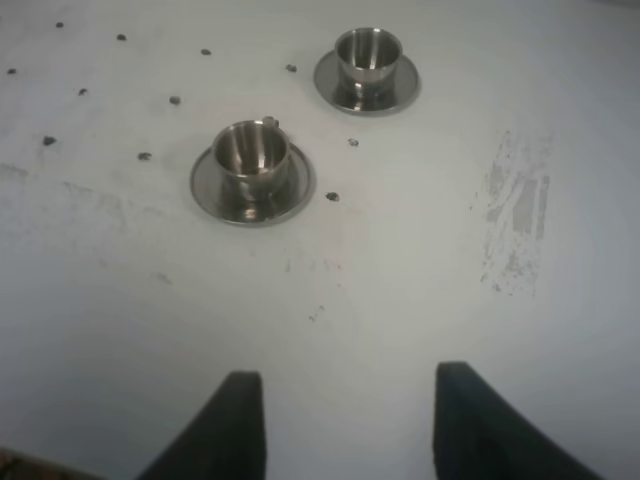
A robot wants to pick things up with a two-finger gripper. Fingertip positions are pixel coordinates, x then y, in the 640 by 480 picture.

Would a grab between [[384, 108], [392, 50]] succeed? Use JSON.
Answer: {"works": true}

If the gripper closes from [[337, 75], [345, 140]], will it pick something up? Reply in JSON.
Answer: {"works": false, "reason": "finger_hits_object"}

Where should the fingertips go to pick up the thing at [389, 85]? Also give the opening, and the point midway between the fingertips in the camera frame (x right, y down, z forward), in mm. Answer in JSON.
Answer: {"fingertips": [[322, 72], [409, 77]], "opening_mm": 78, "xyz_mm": [39, -149, 549]}

